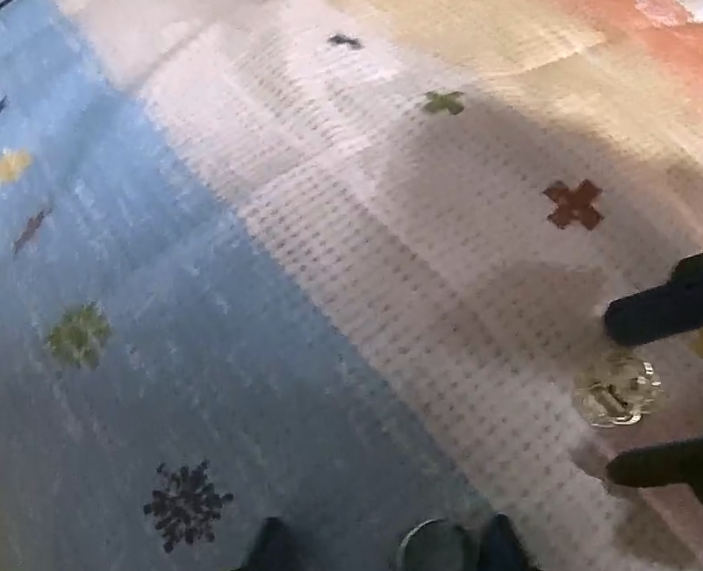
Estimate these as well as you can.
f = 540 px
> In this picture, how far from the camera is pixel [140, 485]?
0.122m
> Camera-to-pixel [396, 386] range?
0.131m
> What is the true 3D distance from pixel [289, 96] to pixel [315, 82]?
0.012m
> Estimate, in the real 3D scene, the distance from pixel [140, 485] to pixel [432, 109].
0.152m
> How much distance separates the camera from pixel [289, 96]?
0.192m
